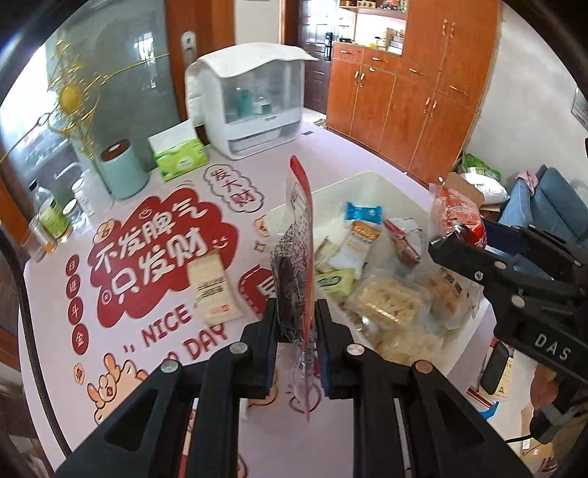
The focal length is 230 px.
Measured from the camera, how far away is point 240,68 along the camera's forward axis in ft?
1.151

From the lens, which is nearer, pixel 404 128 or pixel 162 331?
pixel 162 331

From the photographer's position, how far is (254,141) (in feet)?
1.770

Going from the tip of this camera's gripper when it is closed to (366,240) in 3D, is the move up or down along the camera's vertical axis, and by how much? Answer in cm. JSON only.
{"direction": "up", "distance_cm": 4.9}

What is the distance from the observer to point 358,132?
74.20 inches

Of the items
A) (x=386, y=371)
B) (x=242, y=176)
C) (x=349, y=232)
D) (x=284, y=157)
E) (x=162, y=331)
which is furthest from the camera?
(x=284, y=157)

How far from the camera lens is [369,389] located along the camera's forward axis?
57 millimetres

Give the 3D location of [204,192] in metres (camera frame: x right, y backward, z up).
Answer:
(-0.198, -0.472, 0.128)

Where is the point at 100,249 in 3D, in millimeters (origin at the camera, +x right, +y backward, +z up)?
(-427, -368, 0)

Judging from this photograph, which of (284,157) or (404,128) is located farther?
(404,128)

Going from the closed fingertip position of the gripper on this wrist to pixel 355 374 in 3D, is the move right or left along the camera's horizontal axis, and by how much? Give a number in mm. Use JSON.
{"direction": "right", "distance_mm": 23}

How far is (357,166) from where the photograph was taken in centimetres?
55.4

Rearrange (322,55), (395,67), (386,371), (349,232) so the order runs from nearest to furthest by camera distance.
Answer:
(386,371) < (349,232) < (395,67) < (322,55)

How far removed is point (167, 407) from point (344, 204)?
40.8 centimetres

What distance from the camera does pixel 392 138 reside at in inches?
64.68

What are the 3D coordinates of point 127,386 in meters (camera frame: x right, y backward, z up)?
(-0.248, -0.223, -0.206)

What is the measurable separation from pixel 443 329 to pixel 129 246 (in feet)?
1.902

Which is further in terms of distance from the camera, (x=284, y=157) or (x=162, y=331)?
(x=284, y=157)

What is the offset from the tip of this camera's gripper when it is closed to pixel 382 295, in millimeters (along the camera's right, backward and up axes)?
(114, -138, -24)

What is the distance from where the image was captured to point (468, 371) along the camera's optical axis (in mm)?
245

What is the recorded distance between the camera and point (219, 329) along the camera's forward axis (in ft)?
0.972

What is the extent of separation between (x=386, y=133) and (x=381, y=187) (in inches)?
66.08

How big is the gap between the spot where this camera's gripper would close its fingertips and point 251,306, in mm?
205

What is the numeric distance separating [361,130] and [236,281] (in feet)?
6.695

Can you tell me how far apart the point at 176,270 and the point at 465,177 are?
68.32 inches

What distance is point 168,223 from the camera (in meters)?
0.414

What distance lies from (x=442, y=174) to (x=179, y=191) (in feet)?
5.992
